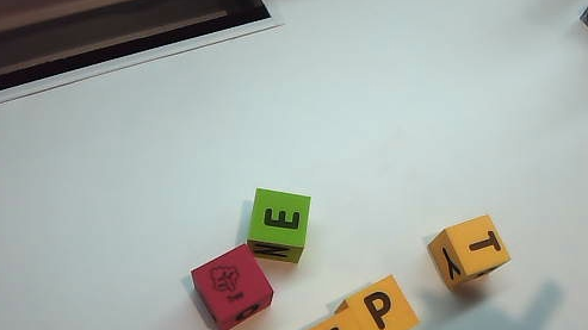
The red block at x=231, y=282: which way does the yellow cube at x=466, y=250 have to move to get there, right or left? left
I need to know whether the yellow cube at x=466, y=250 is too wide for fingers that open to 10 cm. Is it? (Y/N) N
